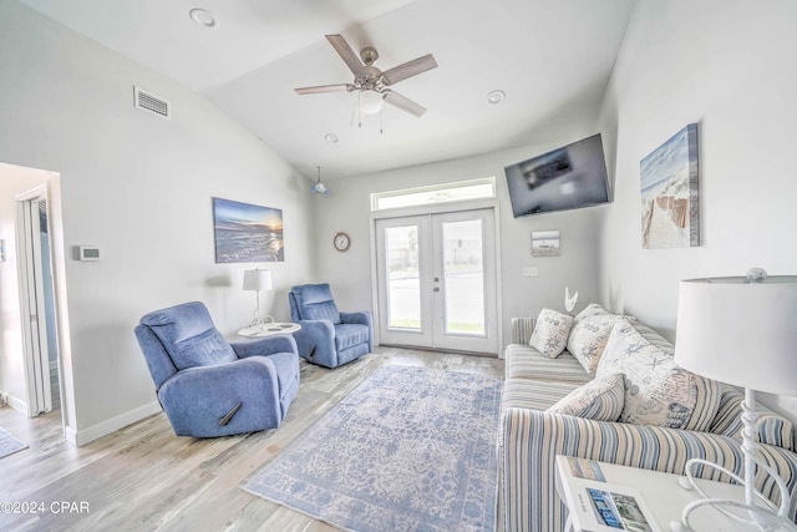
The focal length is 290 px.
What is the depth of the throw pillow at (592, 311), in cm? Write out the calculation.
Opposite edges: (574, 319), (607, 310)
Physical span ≈ 30.1 cm
Span in the image = √((607 - 574)² + (319 - 310)²) = 34 px
Distance = focal length × physical span / span in the image = 290 × 30.1 / 34 = 256.7 cm
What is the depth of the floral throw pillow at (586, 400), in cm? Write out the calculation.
Opposite edges: (547, 409), (624, 409)
Physical span ≈ 32.2 cm
Span in the image = 624 - 547 = 77 px
Distance = focal length × physical span / span in the image = 290 × 32.2 / 77 = 121.3 cm
